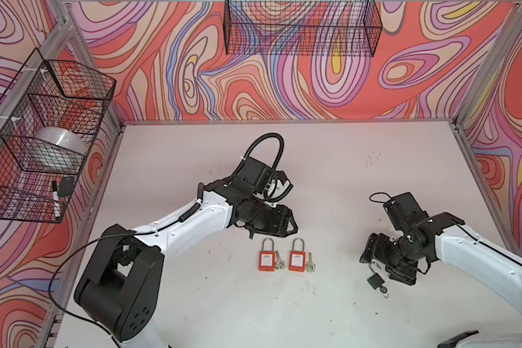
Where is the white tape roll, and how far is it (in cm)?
(52, 147), 70.4 cm
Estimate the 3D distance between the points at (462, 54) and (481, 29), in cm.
8.6
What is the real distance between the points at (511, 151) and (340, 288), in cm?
63.5
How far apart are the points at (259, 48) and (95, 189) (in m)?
0.664
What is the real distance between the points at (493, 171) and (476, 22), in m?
0.448
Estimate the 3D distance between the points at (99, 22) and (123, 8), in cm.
8.2
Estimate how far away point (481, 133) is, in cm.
117.4
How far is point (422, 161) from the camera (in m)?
1.135
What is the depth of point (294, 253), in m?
0.919
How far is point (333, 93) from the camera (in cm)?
120.8
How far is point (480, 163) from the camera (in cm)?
118.4
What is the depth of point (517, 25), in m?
0.993
